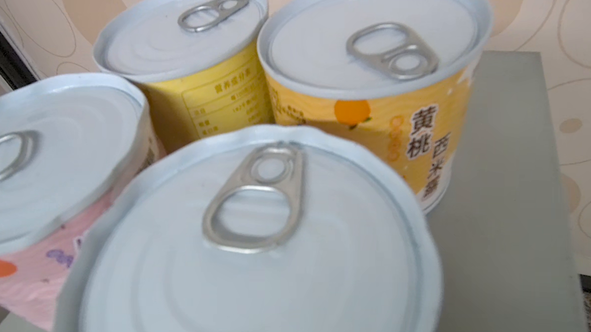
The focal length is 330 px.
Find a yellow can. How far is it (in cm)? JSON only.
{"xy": [368, 52], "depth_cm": 10.8}
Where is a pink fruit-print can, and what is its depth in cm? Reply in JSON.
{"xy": [4, 193], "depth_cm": 9.5}
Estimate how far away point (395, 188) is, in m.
0.071
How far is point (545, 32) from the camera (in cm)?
29.6
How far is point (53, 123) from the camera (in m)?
0.112
